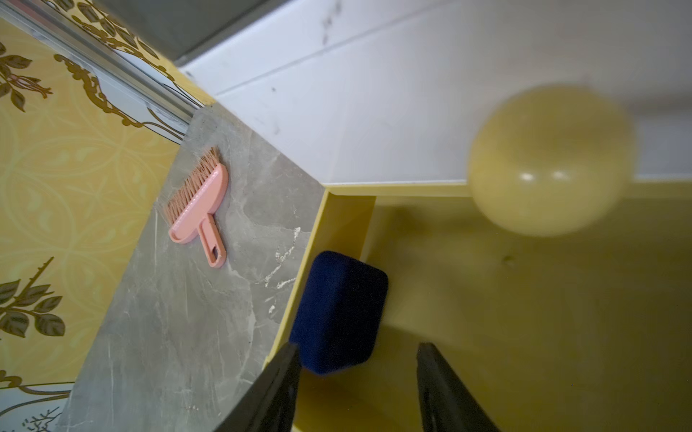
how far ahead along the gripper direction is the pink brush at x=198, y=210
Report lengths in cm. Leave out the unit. 24.6
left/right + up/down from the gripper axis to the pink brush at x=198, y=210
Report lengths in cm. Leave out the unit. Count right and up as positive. [-22.0, -5.7]
